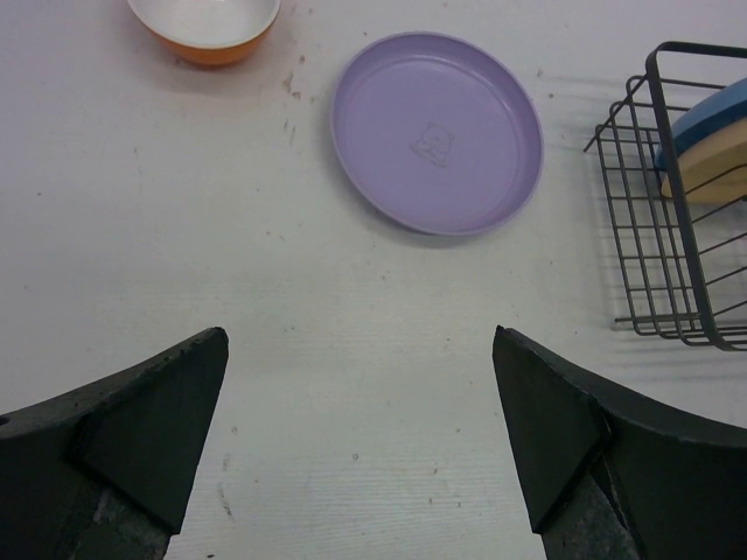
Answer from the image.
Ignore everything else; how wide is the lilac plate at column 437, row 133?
Approximately 19.7 centimetres.

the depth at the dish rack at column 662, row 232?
The depth is 45.8 centimetres.

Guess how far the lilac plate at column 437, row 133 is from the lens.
About 42.1 centimetres.

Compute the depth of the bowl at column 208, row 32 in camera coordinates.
Its depth is about 39.5 centimetres.

